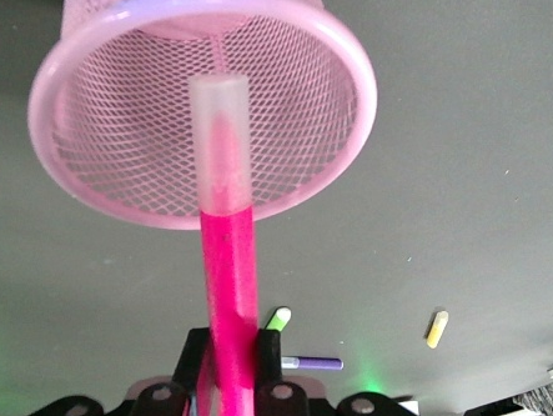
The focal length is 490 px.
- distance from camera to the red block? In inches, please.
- I can't answer that: there isn't a red block in the photo.
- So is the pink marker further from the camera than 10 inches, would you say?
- no
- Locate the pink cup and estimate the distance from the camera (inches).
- [89, 159], 5.3 inches
